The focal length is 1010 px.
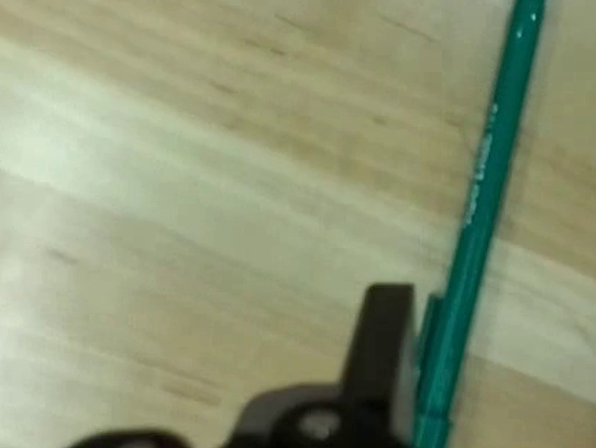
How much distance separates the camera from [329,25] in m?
0.24

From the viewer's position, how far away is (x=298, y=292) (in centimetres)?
23.0

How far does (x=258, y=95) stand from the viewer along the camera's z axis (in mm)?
236

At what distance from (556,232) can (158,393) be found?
95mm

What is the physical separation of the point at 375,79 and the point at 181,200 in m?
0.05

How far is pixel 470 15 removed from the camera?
0.774ft

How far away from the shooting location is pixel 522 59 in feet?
0.76

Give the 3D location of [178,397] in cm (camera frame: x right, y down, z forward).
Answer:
(-2.5, 3.8, 22.9)

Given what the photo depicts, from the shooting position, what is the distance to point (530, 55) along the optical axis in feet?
0.76

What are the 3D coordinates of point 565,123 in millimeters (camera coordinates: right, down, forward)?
(63, -24, 232)

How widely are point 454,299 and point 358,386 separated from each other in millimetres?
103

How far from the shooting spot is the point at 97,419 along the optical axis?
0.753ft

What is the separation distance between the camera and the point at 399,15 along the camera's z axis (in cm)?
23.7

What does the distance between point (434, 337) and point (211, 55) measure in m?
0.08

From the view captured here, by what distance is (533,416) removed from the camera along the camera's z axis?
22.4 centimetres

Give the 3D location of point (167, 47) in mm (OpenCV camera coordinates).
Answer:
(-28, -40, 238)
